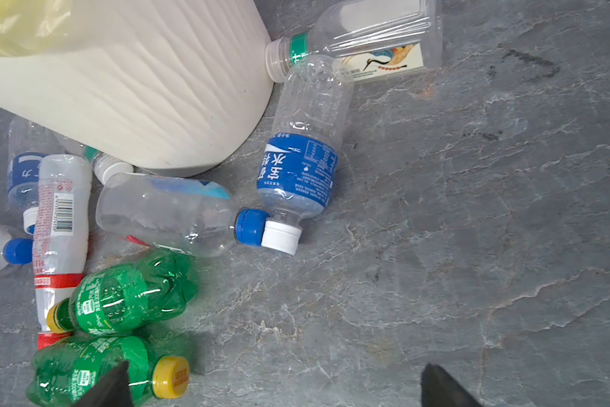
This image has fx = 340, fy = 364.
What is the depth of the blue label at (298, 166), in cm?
27.5
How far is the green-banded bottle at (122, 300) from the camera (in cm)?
30.4
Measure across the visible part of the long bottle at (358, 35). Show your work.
True size ≈ 16.2 cm
Opposite edges: (265, 55), (440, 19)
Apparent size = sqrt((440 - 265)^2 + (55 - 19)^2) = 179 px
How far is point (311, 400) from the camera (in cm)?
27.1
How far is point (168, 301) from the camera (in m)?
0.299
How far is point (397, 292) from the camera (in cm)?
26.9
